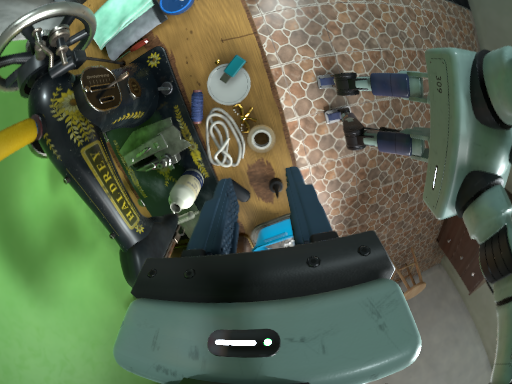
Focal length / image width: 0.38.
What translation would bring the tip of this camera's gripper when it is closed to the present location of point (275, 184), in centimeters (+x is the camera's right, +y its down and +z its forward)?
(2.9, -0.9, 17.5)

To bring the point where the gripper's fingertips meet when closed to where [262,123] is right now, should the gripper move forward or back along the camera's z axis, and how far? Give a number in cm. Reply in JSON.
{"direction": "forward", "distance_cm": 13.7}

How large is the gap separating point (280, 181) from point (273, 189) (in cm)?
1.8

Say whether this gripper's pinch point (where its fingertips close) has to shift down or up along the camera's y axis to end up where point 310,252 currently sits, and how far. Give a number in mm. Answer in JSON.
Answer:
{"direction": "down", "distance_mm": 24}

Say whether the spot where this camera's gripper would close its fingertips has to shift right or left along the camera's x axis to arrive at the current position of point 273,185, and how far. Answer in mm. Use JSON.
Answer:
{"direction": "right", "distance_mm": 26}

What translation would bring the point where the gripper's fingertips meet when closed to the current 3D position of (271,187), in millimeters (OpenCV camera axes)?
(23, -4, 180)

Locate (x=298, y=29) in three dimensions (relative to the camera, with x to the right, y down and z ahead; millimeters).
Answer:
(217, -830, 736)

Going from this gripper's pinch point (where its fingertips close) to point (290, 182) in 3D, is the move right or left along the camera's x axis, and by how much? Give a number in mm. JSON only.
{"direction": "right", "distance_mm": 18}

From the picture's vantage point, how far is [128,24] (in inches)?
7.17

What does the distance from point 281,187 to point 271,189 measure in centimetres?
1.8

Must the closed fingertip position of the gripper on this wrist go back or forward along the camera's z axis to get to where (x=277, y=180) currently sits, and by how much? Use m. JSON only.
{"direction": "forward", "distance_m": 0.175}

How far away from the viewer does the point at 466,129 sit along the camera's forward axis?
0.20 m

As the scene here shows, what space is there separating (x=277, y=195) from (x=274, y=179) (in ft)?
0.12

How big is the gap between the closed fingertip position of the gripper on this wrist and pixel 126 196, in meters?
0.17

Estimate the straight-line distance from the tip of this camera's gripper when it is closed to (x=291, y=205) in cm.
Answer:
5.3

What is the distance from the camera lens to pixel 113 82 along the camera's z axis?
0.494 feet

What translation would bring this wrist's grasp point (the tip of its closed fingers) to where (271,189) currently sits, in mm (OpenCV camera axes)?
(23, -1, 182)

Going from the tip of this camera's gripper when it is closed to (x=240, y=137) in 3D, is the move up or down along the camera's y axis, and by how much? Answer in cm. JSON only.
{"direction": "up", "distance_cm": 8.3}

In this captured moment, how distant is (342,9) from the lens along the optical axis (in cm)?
64.2

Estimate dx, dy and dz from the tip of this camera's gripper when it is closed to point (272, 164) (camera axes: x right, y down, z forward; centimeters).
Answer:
(2.4, -4.3, 17.3)
